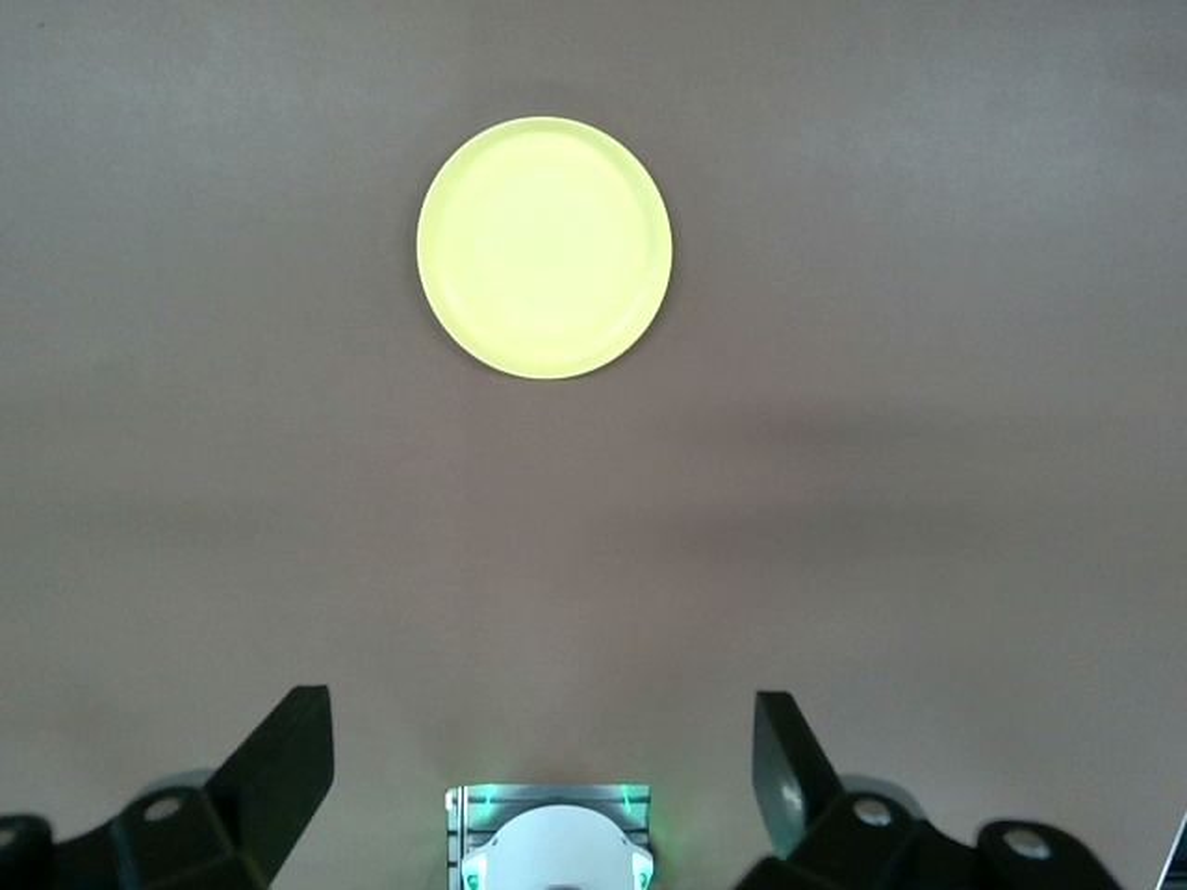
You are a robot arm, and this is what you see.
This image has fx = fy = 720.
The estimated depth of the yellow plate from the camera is 21 inches.
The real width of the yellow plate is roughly 7 inches.
